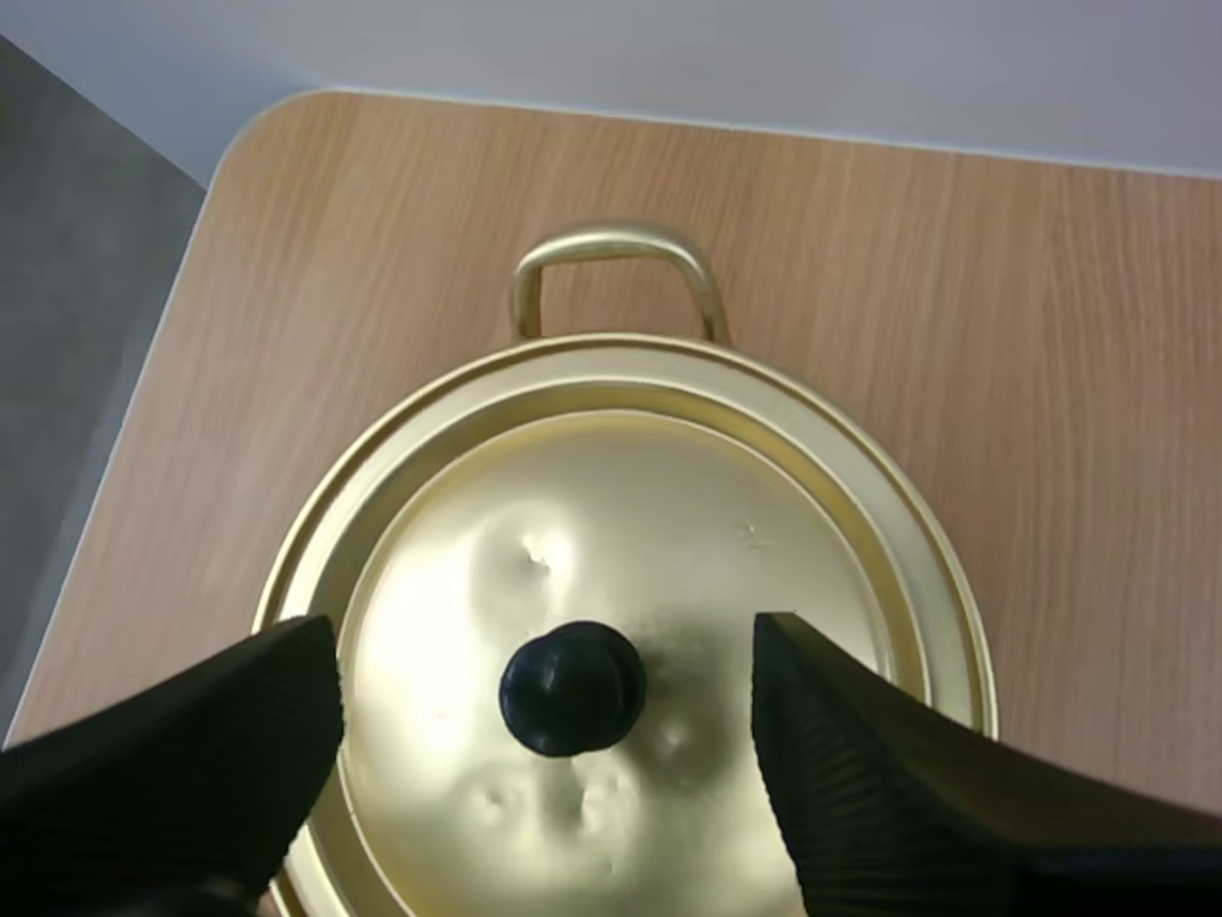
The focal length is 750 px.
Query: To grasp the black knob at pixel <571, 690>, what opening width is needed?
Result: 0.031 m
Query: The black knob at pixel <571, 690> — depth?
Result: 0.143 m
